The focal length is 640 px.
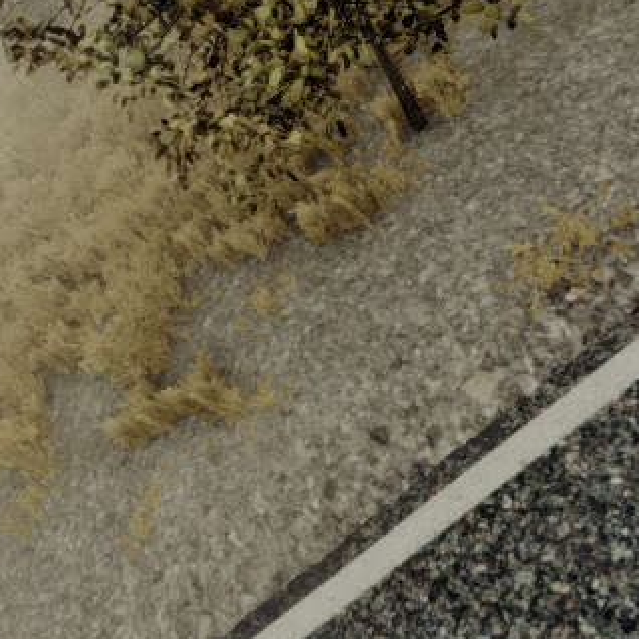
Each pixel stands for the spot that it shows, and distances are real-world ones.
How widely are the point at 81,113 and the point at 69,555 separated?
684cm

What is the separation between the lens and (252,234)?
5.07 metres

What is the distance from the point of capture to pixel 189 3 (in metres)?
2.14

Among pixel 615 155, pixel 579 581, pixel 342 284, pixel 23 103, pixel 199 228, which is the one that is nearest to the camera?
pixel 579 581

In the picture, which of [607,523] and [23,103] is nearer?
[607,523]

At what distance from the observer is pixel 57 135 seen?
8.44 m

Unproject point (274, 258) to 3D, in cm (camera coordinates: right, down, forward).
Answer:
(-39, -52, 518)

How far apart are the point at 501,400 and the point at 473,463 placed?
392 millimetres

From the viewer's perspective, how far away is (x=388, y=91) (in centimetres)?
559

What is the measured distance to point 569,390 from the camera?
3.31 meters

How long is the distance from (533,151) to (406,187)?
35.8 inches

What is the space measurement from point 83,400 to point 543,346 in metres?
3.78

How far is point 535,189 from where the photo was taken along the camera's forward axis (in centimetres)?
421

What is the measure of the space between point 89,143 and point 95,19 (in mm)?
4298

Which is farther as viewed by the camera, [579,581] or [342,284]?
[342,284]

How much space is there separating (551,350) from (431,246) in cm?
116

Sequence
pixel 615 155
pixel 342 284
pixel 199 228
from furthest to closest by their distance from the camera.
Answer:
pixel 199 228, pixel 342 284, pixel 615 155

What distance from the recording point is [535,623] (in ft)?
9.36

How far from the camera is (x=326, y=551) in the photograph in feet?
11.9

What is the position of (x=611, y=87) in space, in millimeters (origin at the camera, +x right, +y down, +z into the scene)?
(1916, -1561, 4321)

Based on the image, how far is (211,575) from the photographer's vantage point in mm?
3934

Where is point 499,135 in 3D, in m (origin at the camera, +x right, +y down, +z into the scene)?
(1.26, -1.33, 4.61)
